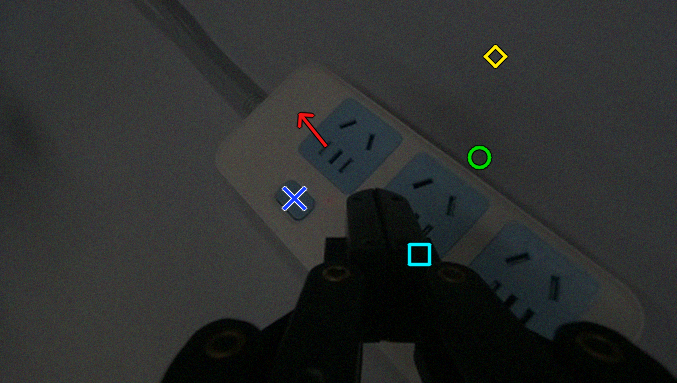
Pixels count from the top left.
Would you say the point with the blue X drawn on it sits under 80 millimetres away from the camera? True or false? false
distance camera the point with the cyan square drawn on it The z-distance from the camera to the point with the cyan square drawn on it is 75 millimetres.
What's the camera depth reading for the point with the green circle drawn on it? The distance between the lens and the point with the green circle drawn on it is 161 millimetres.
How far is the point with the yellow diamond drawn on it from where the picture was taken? The point with the yellow diamond drawn on it has a depth from the camera of 174 millimetres.
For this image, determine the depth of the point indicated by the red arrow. Looking through the camera, the point indicated by the red arrow is about 157 millimetres away.
